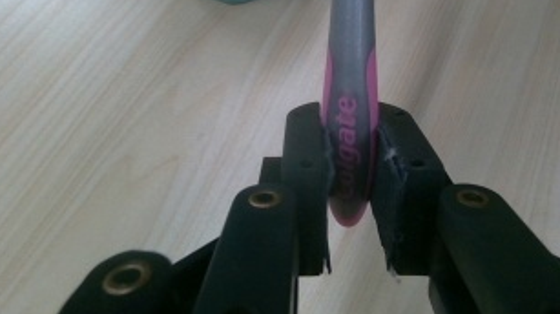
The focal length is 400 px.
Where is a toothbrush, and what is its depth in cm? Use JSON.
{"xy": [351, 101], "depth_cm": 9.0}
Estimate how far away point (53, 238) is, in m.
0.174
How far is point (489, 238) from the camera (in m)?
0.061
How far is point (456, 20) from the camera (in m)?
0.203
